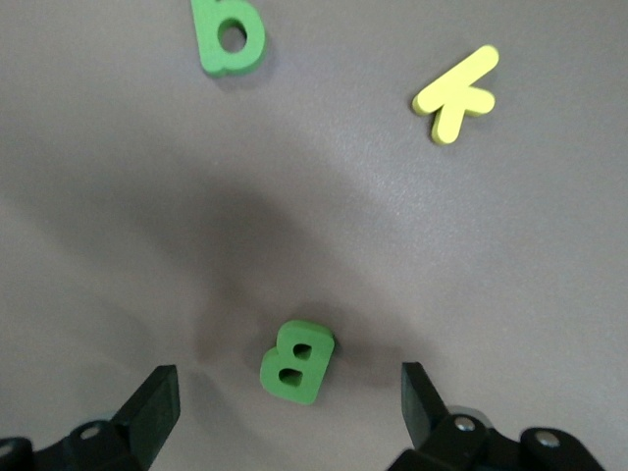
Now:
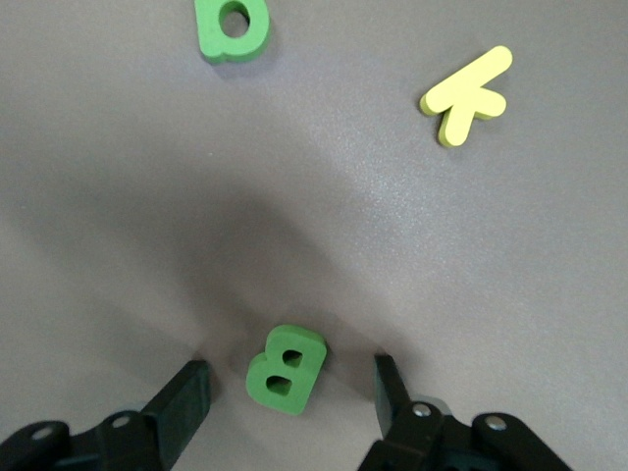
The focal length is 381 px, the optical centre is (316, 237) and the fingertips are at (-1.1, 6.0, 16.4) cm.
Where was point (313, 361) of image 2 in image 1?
[322, 353]
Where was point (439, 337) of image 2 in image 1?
[441, 325]
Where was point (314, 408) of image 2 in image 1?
[325, 397]
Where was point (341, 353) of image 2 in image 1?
[349, 345]
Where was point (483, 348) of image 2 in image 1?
[484, 335]
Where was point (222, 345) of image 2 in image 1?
[234, 341]
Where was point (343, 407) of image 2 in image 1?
[353, 395]
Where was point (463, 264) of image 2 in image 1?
[461, 255]
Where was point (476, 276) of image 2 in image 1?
[474, 266]
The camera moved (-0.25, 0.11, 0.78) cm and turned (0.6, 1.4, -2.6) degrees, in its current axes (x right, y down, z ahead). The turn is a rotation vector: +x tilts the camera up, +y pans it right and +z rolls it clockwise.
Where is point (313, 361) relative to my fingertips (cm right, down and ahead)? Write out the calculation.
Match in image 1: (322, 353)
Lens distortion: small
With the camera's turn undone = (322, 353) rotated by (-0.6, -1.4, 2.6) degrees = (307, 357)
Parallax in x = 307 - 313 = -6 px, too small to triangulate
Estimated depth ≈ 13.7 cm
Right of the camera = (x - centre x) × depth / focal length = (313 - 316) × 13.7 / 381 = -0.1 cm
Down from the camera = (y - centre y) × depth / focal length = (361 - 237) × 13.7 / 381 = 4.5 cm
Offset = (right, down, depth) - fingertips = (-0.1, 4.5, 13.7) - (-1.1, 6.0, 16.4) = (1.0, -1.5, -2.7) cm
Between the fingers? maybe
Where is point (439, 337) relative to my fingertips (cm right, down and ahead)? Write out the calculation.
Match in image 1: (441, 325)
Lens distortion: small
With the camera's turn undone = (441, 325) rotated by (-0.6, -1.4, 2.6) degrees = (427, 334)
Parallax in x = 427 - 439 = -12 px
Pixels from centre = 427 - 316 = 111 px
Depth = (focal length × move right - pixels from centre × move ahead) / parallax = (381 × (-0.25) - 111 × 0.78) / (-12) = (-95.25 - 86.58) / (-12) = -181.83 / (-12) = 15.2 cm
Right of the camera = (x - centre x) × depth / focal length = (439 - 316) × 15.2 / 381 = 4.9 cm
Down from the camera = (y - centre y) × depth / focal length = (337 - 237) × 15.2 / 381 = 4.0 cm
Offset = (right, down, depth) - fingertips = (4.9, 4.0, 15.2) - (-1.1, 6.0, 16.4) = (6.0, -2.0, -1.2) cm
Between the fingers? no
